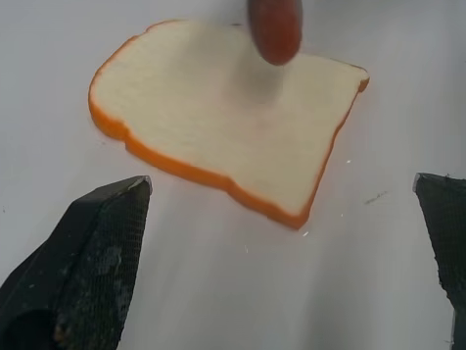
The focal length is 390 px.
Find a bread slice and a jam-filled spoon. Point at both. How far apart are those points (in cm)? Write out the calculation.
Bread slice: at (223, 111), depth ≈ 20.5 cm
Jam-filled spoon: at (275, 4), depth ≈ 14.7 cm
Gap across the image ≈ 4.2 cm
Depth gap = 20.5 - 14.7 = 5.8 cm
Distance = √(gap across the image² + depth gap²) = √(4.2² + 5.8²) = 7.2 cm
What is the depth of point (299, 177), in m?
0.181
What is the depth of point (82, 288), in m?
0.063
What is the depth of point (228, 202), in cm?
18.2
